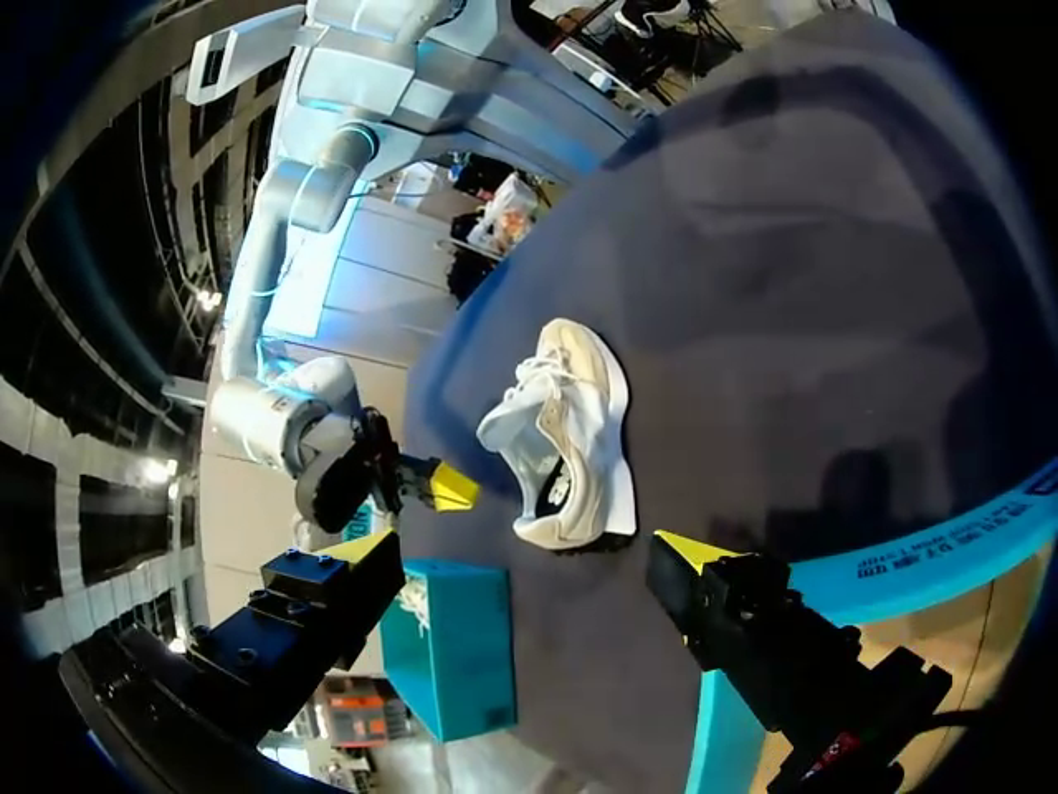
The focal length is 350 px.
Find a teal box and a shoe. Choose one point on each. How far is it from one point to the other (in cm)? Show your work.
Teal box: pixel (450, 670), depth: about 39.8 cm
Shoe: pixel (552, 429), depth: about 33.5 cm
Difference across the image: about 39.2 cm
Depth difference = 39.8 - 33.5 = 6.3 cm
Straight-line distance = sqrt(difference across the image^2 + depth difference^2) = sqrt(39.2^2 + 6.3^2) = 39.7 cm
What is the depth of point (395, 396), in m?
2.345
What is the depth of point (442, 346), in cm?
96.9
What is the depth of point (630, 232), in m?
0.429
